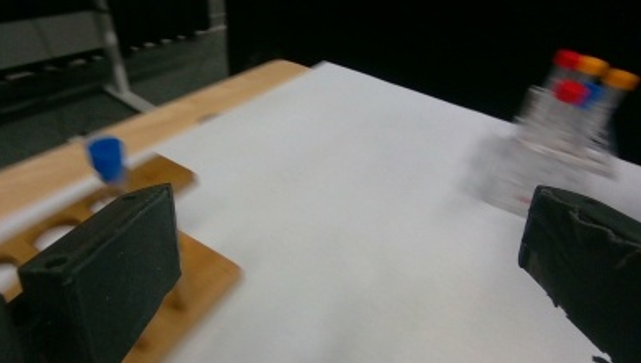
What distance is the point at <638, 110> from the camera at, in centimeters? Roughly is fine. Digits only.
82
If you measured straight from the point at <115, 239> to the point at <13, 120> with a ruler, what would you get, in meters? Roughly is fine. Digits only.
1.87
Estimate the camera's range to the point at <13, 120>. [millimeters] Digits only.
1448
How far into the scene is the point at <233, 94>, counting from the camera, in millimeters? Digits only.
535
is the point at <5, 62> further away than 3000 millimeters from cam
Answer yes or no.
no
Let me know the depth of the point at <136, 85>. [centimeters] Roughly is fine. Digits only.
180
